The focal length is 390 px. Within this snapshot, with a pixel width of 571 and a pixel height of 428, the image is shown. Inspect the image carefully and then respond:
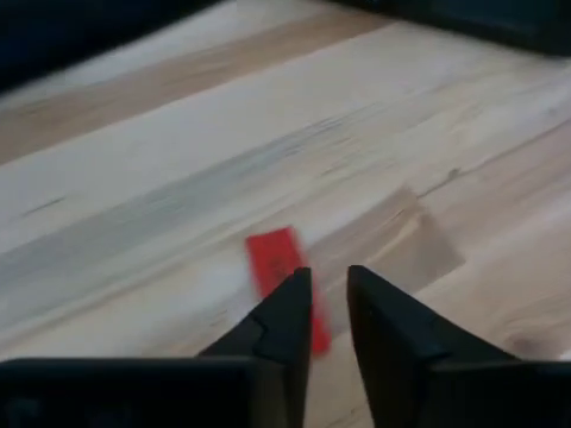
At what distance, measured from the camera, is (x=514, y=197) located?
0.163 metres

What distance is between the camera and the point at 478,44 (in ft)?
0.688

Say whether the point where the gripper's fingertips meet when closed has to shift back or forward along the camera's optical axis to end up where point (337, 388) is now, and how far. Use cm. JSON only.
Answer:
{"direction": "forward", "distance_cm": 1.9}

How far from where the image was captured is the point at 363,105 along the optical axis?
0.188 meters

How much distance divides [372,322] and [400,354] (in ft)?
0.047

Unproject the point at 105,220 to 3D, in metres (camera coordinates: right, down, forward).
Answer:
(-0.074, 0.003, 0.159)

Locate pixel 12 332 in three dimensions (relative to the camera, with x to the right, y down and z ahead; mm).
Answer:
(-97, 42, 138)

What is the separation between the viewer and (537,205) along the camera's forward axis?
161mm

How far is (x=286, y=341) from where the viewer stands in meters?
0.064

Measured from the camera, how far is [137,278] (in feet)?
0.482

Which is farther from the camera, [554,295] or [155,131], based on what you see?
[155,131]

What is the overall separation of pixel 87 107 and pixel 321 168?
0.384 feet

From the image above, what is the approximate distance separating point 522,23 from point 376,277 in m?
0.193

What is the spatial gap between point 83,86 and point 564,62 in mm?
253

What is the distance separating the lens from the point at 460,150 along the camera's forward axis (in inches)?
6.91

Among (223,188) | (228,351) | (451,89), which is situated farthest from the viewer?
(451,89)

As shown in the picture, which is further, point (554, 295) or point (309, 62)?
point (309, 62)

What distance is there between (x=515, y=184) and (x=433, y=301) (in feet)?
0.228

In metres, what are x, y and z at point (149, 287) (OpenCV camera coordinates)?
(-0.051, 0.027, 0.145)

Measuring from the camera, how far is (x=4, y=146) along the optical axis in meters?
0.176

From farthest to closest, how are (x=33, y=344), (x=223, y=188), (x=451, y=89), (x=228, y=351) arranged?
(x=451, y=89) → (x=223, y=188) → (x=33, y=344) → (x=228, y=351)

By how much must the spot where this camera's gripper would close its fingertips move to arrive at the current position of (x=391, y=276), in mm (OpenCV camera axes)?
(28, 4, 38)

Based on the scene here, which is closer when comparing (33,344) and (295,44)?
(33,344)

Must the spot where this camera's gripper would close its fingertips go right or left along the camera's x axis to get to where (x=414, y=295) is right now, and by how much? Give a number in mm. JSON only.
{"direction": "right", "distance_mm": 35}

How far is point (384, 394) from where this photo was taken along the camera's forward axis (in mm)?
74

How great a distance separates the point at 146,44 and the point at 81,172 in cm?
8.5

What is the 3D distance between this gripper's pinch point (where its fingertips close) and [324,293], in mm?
36
